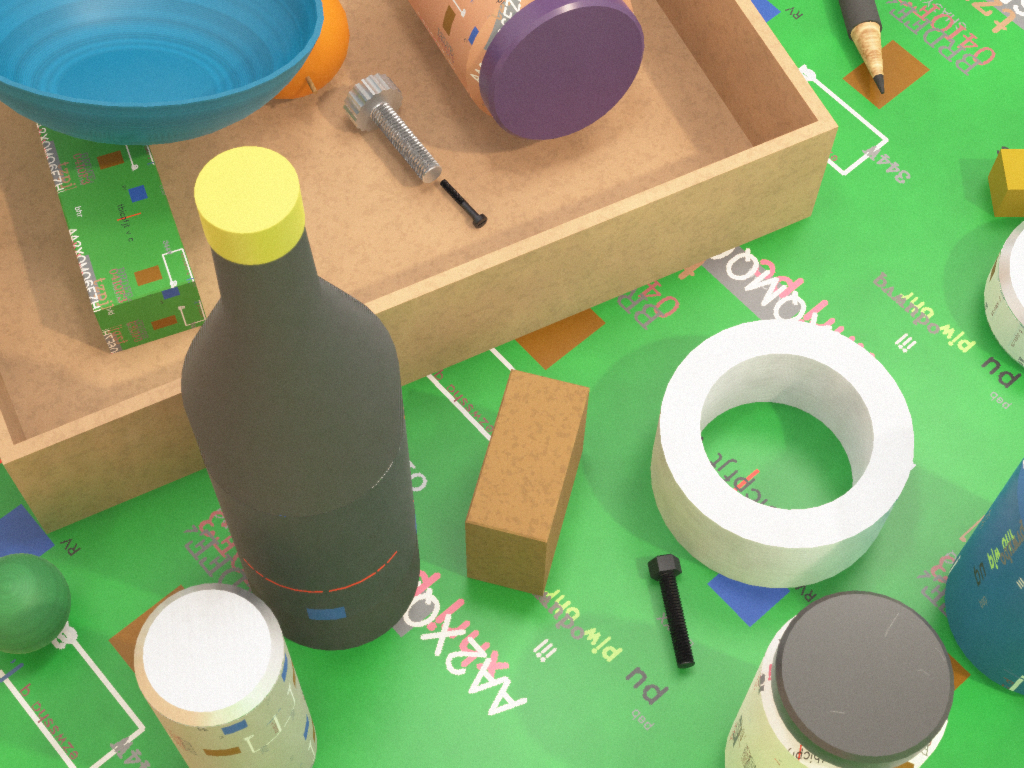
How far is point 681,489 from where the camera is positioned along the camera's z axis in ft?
2.33

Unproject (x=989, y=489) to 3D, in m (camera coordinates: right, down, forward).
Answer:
(0.220, 0.049, 0.764)

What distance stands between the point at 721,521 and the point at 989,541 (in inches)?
4.31

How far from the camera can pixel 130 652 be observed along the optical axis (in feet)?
2.38

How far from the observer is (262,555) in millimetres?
637

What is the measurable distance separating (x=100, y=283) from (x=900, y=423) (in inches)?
14.39

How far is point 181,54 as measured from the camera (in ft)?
2.64

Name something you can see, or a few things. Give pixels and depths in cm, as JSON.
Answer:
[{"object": "bolt", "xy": [465, 205], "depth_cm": 82.3}]

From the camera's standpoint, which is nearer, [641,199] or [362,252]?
[641,199]

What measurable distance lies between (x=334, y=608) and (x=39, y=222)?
27.7 cm

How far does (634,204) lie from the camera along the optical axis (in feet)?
2.44

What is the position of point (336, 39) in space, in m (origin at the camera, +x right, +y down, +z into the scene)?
(-0.087, -0.171, 0.822)

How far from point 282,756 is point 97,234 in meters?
0.27

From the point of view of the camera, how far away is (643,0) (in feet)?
2.92

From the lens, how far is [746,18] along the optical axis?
0.80m

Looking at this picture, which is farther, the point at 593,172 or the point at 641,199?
the point at 593,172

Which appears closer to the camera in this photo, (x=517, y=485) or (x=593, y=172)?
(x=517, y=485)

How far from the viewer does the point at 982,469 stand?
768mm
